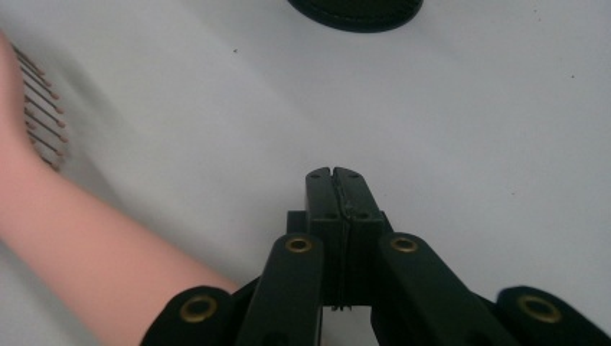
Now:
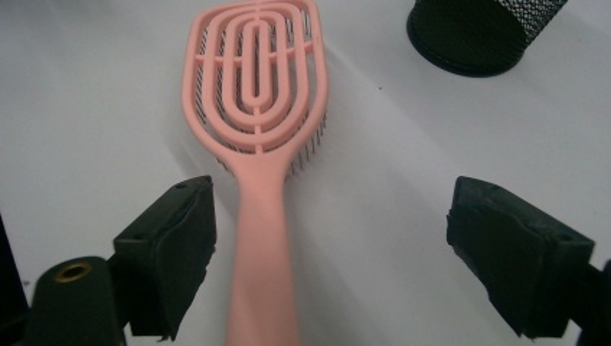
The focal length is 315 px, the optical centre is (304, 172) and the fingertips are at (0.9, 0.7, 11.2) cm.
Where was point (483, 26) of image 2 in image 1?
out of view
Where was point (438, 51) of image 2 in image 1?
[315, 1]
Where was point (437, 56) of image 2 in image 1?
[313, 8]
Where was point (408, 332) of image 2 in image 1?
out of view
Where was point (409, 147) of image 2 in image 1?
[268, 126]
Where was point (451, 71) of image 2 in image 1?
[332, 26]
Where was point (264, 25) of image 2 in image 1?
out of view
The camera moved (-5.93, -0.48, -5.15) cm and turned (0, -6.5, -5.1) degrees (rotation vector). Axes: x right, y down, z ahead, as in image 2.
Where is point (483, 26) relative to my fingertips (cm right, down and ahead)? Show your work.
Same point in image 1: out of view, so can't triangulate
Depth by eye ~ 22.0 cm
Right of the camera = (x - centre x) * depth / focal length = (483 - 304) * 22.0 / 315 = 12.5 cm
Down from the camera = (y - centre y) * depth / focal length = (26 - 172) * 22.0 / 315 = -10.2 cm
Offset = (right, down, depth) - fingertips = (12.5, -10.2, 22.0) - (0.9, 0.7, 11.2) = (11.6, -10.9, 10.8) cm
Between the fingers? no
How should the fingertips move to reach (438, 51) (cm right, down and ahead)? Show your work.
Same point in image 1: (315, 1)
Lens distortion: small
Corrected for the turn = (315, 1) rotated by (0, 6.5, 5.1) degrees = (366, 2)
Disparity in x = 366 - 438 = -72 px
Pixels from centre = 366 - 304 = 62 px
Depth = (focal length * move right - pixels from centre * move ahead) / disparity = (315 * (-5.93) - 62 * (-5.15)) / (-72) = (-1867.95 - (-319.3)) / (-72) = -1548.65 / (-72) = 21.5 cm
Right of the camera ~ 9.2 cm
Down from the camera ~ -8.4 cm
Offset = (right, down, depth) - fingertips = (9.2, -8.4, 21.5) - (0.9, 0.7, 11.2) = (8.3, -9.1, 10.3) cm
Between the fingers? no
